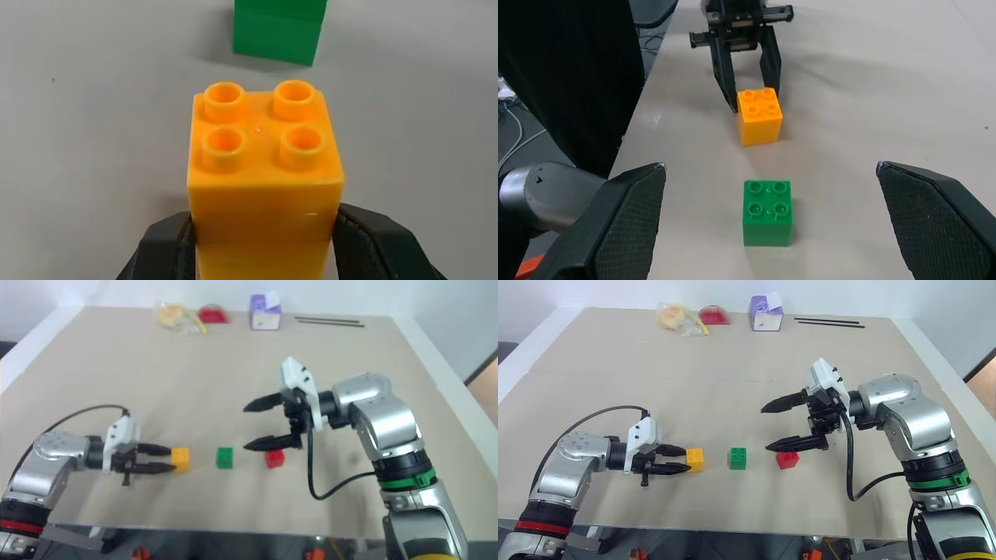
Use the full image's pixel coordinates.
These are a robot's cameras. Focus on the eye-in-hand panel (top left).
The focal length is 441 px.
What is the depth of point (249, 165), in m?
0.090
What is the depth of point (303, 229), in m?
0.097
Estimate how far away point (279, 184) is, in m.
0.086
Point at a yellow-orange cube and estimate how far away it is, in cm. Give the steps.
Pixel: (264, 174)
Endpoints: (188, 183), (343, 181)
Size in pixels = √((343 − 188)² + (183 − 181)²) = 155 px
Physical size ≈ 3.0 cm
Depth = focal length × physical size ÷ size in pixels = 441 × 3.0 ÷ 155 = 8.5 cm
